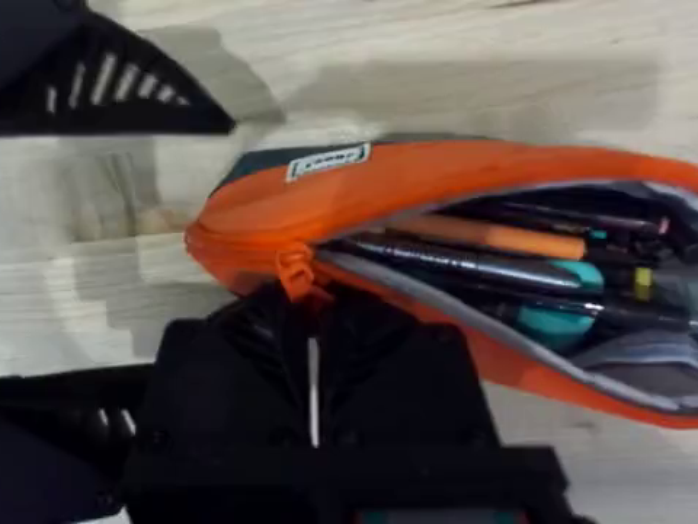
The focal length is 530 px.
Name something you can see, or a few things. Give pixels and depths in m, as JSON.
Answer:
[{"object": "bag", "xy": [477, 277], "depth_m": 0.237}]

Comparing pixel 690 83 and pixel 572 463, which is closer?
pixel 690 83

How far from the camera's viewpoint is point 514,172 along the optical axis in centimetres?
18.2

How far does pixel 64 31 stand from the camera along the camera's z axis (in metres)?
0.15

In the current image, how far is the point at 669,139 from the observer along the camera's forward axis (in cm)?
25.7

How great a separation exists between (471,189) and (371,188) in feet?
0.11

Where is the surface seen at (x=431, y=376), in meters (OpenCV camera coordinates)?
(0.023, 0.032, 0.152)

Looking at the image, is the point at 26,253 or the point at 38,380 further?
the point at 26,253

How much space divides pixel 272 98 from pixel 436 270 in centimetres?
11.9

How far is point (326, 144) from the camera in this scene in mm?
268

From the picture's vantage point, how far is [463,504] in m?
0.10

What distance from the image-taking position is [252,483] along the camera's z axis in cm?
10.7

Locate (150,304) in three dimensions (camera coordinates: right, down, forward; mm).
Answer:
(-111, 24, 291)

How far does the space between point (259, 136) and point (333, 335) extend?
13.9cm

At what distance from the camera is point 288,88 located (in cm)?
26.4

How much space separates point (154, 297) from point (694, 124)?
281 mm

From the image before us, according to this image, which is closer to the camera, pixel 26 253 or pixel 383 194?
pixel 383 194

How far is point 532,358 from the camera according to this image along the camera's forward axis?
20.4 cm
